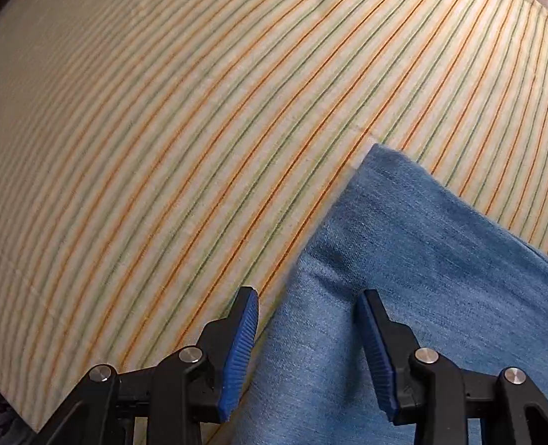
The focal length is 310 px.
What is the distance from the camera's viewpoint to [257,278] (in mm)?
128

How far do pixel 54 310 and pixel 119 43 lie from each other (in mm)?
153

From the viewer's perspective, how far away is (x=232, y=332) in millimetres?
90

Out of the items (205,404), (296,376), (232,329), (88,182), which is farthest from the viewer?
(88,182)

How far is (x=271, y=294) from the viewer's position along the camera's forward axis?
12.7cm

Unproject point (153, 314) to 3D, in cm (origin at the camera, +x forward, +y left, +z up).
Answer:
(12.8, 5.6, -4.1)

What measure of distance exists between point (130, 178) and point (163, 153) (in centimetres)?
2.0

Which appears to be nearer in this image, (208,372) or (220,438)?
(208,372)

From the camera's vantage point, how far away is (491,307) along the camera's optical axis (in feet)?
0.375

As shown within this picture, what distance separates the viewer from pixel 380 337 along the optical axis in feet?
0.273

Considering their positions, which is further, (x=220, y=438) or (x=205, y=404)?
(x=220, y=438)

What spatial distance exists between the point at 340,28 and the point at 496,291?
15.7 centimetres

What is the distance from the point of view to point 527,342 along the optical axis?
0.110 metres

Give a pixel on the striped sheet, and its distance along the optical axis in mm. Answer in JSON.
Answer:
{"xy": [152, 103], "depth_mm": 136}

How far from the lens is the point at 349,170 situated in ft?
0.427

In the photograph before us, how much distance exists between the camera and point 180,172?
13.2 centimetres

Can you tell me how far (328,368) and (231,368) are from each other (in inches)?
2.10

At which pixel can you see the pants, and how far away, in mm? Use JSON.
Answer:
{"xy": [428, 278], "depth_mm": 117}

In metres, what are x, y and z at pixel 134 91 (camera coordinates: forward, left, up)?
(0.137, 0.073, 0.066)
